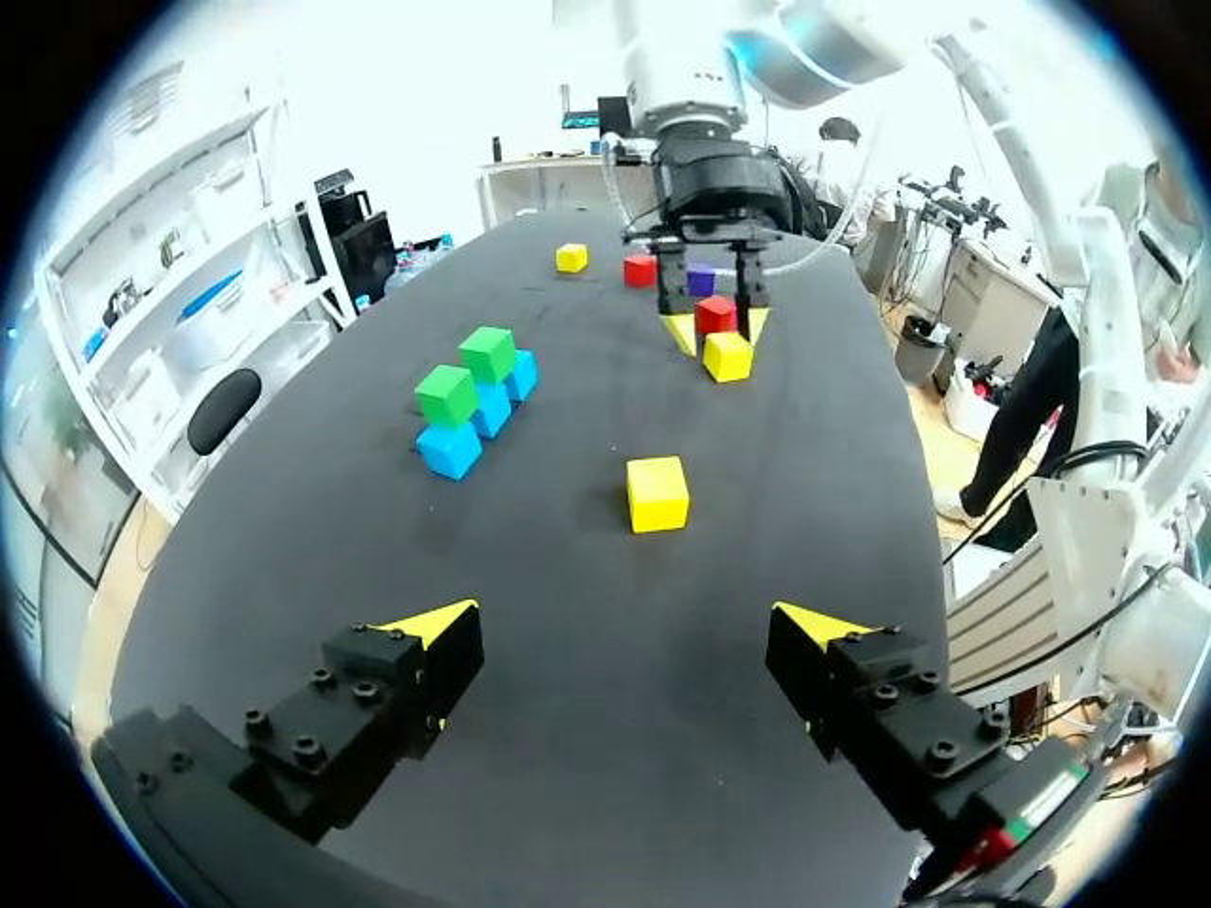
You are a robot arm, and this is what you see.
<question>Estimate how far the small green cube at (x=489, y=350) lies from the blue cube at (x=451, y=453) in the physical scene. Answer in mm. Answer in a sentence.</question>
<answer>Taking depth into account, the blue cube at (x=451, y=453) and the small green cube at (x=489, y=350) are 75 mm apart.</answer>
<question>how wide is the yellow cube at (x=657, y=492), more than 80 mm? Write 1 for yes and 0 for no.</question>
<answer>0</answer>
